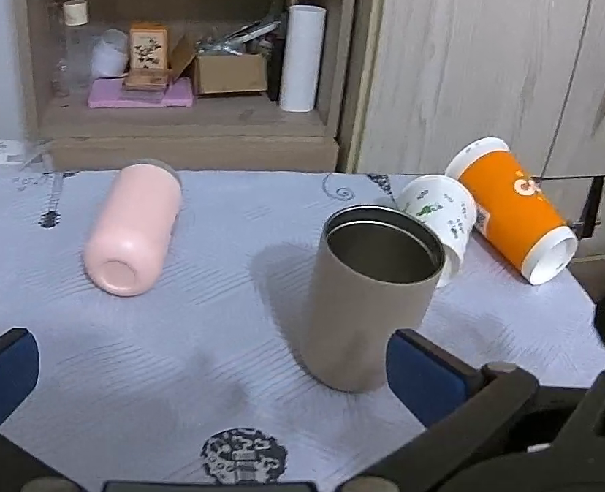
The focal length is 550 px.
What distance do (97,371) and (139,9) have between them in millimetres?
799

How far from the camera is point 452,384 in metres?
0.114

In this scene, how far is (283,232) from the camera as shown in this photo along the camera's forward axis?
0.478 m

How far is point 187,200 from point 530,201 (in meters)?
0.315

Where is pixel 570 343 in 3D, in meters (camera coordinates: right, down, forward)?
(0.226, 0.083, 0.413)

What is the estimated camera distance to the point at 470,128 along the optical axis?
2.735 feet

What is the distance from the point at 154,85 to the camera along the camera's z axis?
82.1 centimetres

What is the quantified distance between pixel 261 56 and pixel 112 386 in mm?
688

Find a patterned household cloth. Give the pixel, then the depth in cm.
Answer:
(200, 341), 36.4 cm

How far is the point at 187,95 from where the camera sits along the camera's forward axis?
860 mm

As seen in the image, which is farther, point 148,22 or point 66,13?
point 148,22

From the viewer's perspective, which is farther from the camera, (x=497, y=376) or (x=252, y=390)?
(x=252, y=390)

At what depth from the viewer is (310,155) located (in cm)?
84.0

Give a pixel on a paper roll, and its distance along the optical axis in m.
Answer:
(302, 58), 0.833 m

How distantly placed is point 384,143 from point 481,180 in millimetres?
343

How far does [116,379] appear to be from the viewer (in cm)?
32.4

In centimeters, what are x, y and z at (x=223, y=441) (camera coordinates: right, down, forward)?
(-4.3, 11.5, 30.3)

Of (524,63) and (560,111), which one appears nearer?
(524,63)

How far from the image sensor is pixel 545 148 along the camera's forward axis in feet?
2.940
